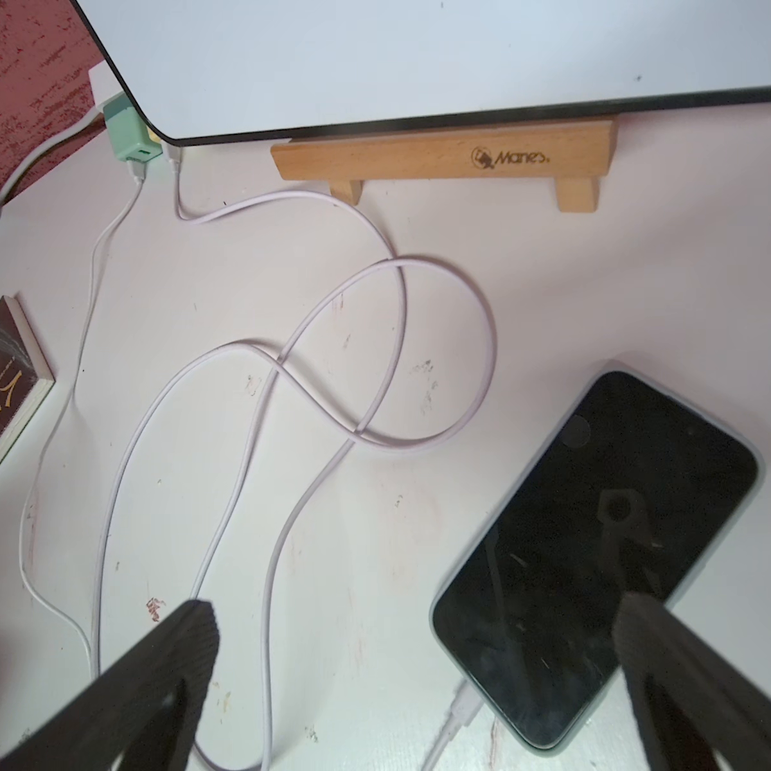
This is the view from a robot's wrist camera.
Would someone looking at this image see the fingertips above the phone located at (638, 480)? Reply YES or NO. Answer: NO.
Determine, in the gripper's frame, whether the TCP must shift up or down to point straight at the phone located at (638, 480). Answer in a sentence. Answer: To aim directly at the phone located at (638, 480), the end effector must shift, in its own frame, down.
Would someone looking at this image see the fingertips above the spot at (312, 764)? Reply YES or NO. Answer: YES.
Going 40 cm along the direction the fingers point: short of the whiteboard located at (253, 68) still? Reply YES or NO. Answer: NO
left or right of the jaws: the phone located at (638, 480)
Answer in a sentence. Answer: From the hand's current position, the phone located at (638, 480) is to the right.
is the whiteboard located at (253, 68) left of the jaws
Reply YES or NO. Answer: YES
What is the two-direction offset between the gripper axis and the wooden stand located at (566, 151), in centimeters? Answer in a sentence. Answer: Aligning the claw with the wooden stand located at (566, 151) in the end effector's frame takes 6.7 cm right and 8.7 cm up.
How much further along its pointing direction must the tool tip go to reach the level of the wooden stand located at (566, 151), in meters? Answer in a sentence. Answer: Along the gripper's pointing direction, the wooden stand located at (566, 151) lies ahead of the fingertips by 0.150 m.
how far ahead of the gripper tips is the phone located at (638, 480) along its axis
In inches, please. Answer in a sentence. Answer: The axial distance from the jaws to the phone located at (638, 480) is 3.4 in.
